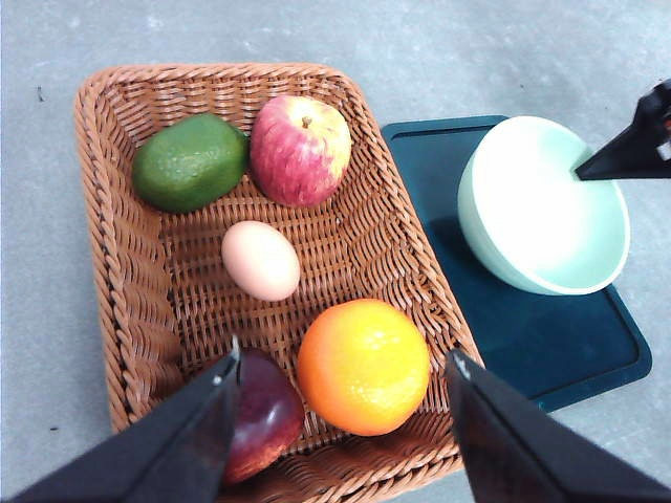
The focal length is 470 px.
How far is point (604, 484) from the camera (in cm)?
7.1
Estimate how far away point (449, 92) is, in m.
0.499
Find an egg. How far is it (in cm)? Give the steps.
Pixel: (259, 257)
Edges: (229, 228), (292, 291)
Size in the image = sqrt((292 - 229)**2 + (291 - 228)**2) = 89 px
Real size ~ 5.8 cm
Depth = focal length * real size / size in the image = 470 * 5.8 / 89 = 30.6 cm
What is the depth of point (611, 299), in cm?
41.4
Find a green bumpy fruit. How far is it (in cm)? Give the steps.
Pixel: (194, 159)
Edges: (136, 191), (246, 136)
Size in the image = sqrt((246 - 136)**2 + (191 - 136)**2) = 123 px
Real size ~ 8.1 cm
Depth = focal length * real size / size in the image = 470 * 8.1 / 123 = 31.0 cm
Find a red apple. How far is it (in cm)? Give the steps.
Pixel: (301, 141)
Edges: (300, 96), (300, 205)
Size in the image = 205 - 96 = 109 px
Real size ~ 7.6 cm
Depth = focal length * real size / size in the image = 470 * 7.6 / 109 = 32.8 cm
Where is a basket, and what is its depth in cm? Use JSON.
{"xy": [173, 308], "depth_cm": 30.7}
